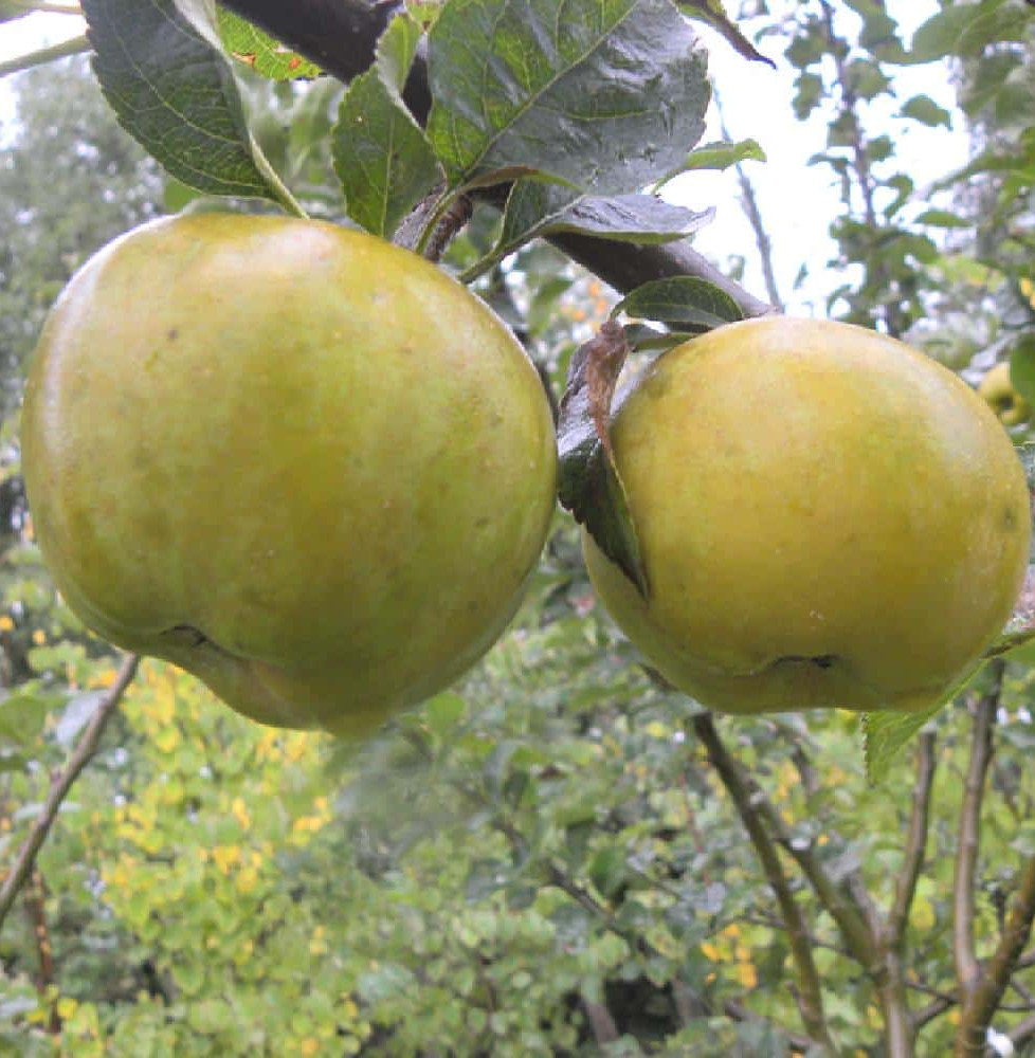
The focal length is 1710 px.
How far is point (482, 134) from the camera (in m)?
0.29
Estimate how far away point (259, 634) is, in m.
0.27
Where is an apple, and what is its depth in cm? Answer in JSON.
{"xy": [285, 463], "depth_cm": 25.8}
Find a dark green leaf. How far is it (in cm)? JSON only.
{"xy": [595, 453], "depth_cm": 30.3}
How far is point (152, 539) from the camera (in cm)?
26.3
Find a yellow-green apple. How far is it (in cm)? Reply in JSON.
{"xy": [815, 520], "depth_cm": 28.2}
